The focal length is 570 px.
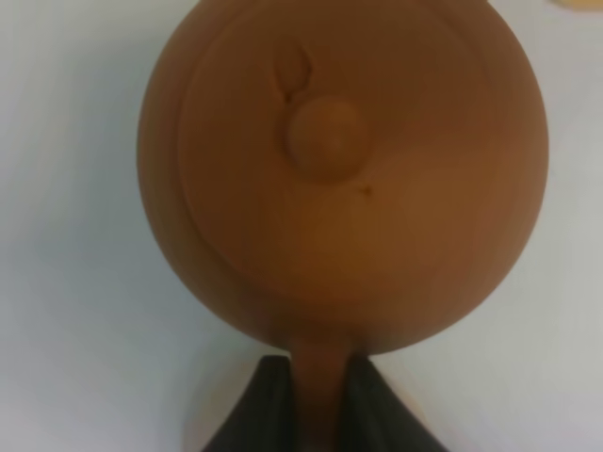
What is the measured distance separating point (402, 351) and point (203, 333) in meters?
0.086

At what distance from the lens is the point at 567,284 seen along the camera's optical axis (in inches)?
8.47

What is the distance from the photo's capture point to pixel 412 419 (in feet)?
0.295

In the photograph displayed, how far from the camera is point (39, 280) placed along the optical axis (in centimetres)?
26.1

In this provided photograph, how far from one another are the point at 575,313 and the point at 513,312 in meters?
0.021

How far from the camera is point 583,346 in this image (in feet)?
0.711

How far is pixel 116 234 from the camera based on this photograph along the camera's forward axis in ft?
0.825

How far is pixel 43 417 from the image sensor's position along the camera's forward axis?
0.273 metres

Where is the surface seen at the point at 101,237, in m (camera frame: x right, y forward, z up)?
(-0.090, 0.253, -0.004)

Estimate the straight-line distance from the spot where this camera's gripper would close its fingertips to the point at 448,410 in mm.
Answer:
127

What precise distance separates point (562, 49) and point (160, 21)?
0.505 ft

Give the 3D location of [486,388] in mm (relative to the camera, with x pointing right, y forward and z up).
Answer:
(71, 227, -63)

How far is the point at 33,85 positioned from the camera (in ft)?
0.814

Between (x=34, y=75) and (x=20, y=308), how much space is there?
0.344 feet

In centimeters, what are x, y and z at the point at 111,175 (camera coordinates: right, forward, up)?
(-8.4, 24.8, 2.3)

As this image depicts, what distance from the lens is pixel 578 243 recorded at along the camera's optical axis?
21.2 cm

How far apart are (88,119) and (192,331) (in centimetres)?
10.2

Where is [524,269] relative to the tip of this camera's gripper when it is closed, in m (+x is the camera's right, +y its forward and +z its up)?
(0.079, 0.094, 0.015)

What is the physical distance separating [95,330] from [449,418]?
0.158 meters

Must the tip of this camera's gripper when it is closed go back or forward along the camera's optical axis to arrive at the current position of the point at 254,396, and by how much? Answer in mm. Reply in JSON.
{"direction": "back", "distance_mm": 23}

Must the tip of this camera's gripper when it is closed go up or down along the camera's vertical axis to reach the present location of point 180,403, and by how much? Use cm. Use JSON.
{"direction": "down", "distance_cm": 4.8}

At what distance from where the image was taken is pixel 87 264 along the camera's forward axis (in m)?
0.256
